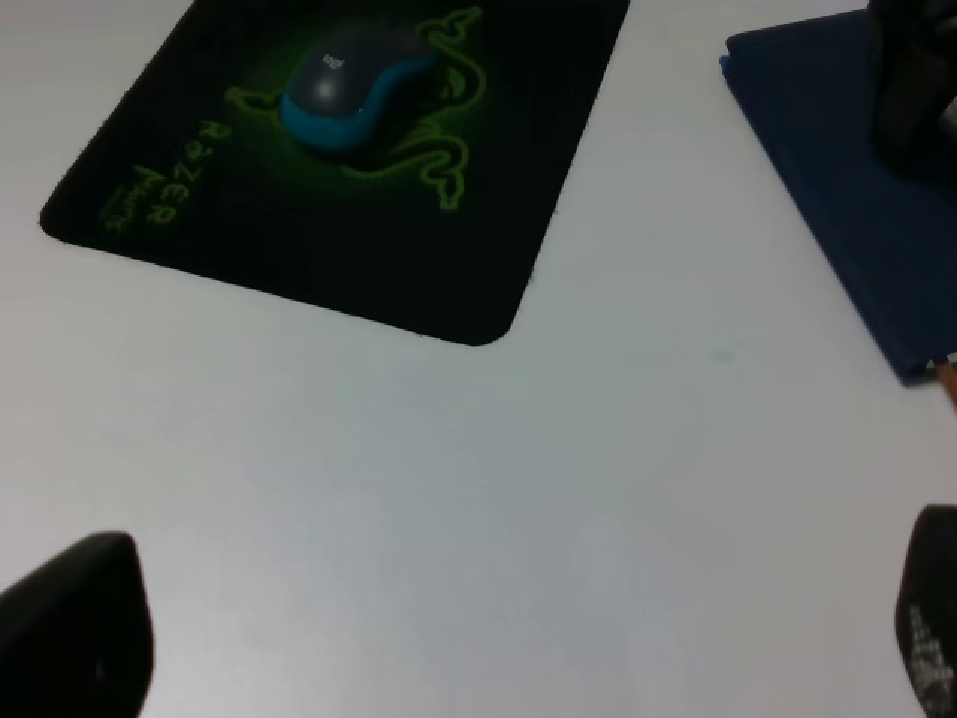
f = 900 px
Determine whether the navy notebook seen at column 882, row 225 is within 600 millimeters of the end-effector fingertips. Yep
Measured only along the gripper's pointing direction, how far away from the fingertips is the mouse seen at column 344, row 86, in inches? 14 inches forward.
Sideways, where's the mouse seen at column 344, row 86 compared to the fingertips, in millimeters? 71 millimeters to the left, more or less.
